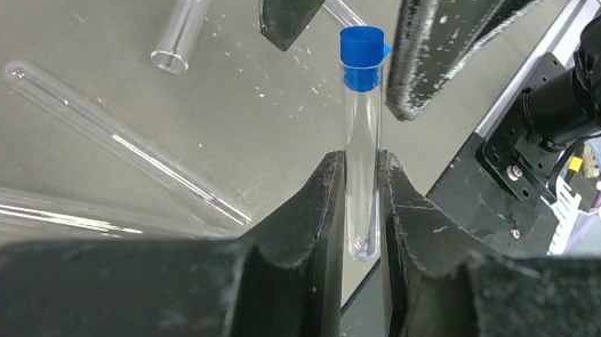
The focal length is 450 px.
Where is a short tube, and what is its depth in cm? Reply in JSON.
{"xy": [171, 54], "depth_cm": 27.6}
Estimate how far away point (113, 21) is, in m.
0.268
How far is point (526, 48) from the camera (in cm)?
50.1
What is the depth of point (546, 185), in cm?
40.6
